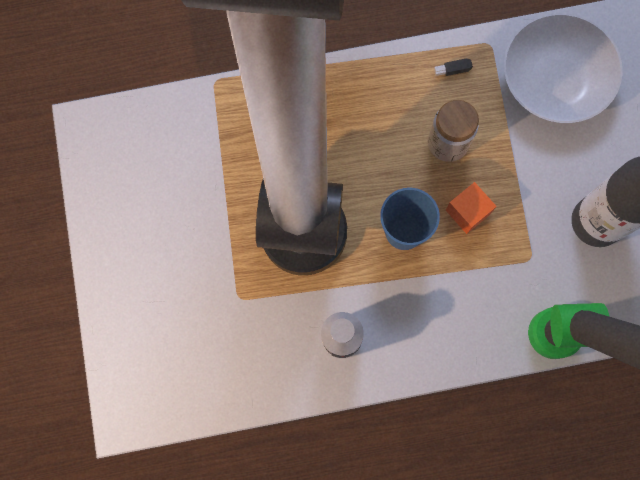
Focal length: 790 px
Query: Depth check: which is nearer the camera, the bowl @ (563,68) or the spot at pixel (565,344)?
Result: Of the bowl @ (563,68) and the spot at pixel (565,344), nearest the camera position is the spot at pixel (565,344).
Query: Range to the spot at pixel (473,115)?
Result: The distance between the lens and the spot at pixel (473,115) is 105.6 cm.
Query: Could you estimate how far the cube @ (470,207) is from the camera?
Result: The cube @ (470,207) lies at roughly 108.5 cm from the camera.
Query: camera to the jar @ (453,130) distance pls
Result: The z-distance from the camera to the jar @ (453,130) is 105.2 cm.
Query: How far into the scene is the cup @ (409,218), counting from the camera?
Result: From the viewpoint of this photo, the cup @ (409,218) is 112.6 cm away.
